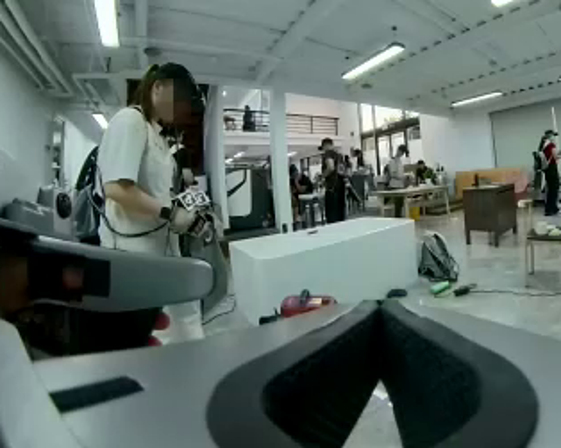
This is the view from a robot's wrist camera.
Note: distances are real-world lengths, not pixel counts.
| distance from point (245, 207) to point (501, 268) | 381 centimetres |
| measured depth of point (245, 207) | 470 centimetres |
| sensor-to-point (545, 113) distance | 316 centimetres |
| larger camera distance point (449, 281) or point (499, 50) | point (499, 50) |
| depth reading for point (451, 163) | 452 centimetres |
